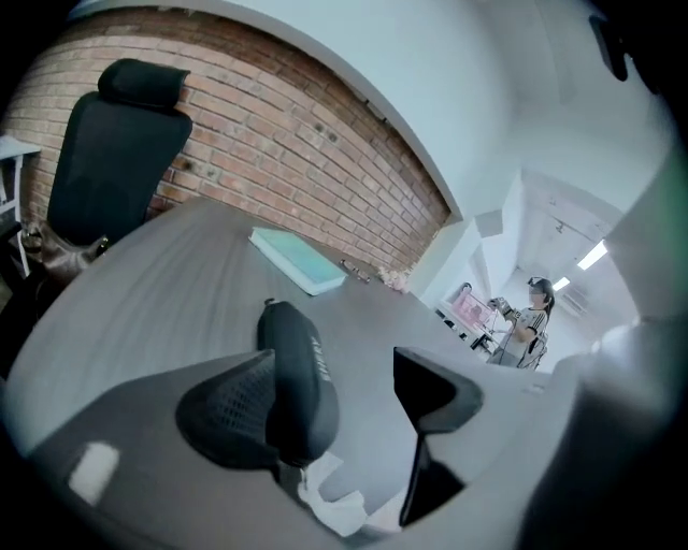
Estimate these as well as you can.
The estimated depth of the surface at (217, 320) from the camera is 6.6 inches.
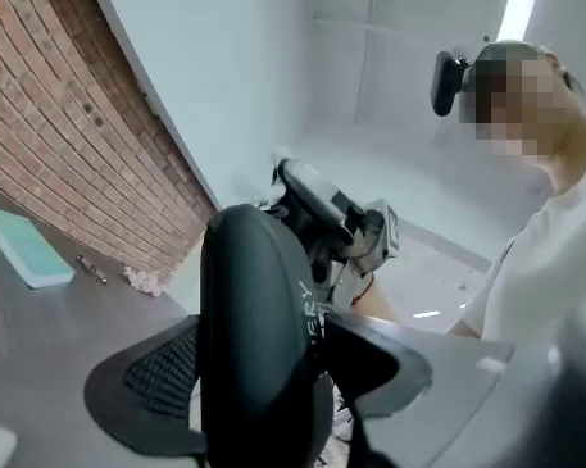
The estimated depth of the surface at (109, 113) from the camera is 18.4 inches.
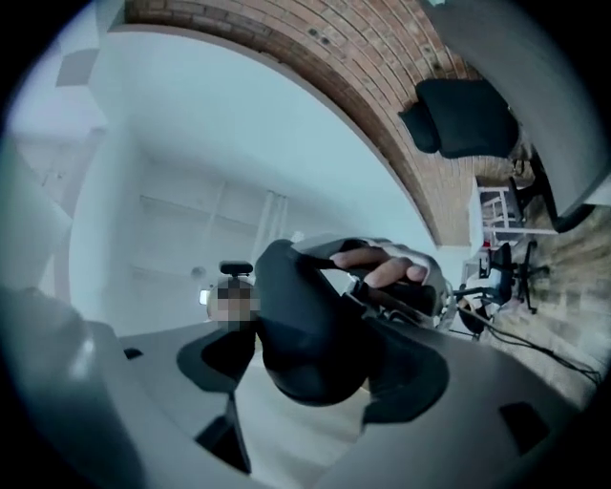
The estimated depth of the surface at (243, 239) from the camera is 79.3 inches.
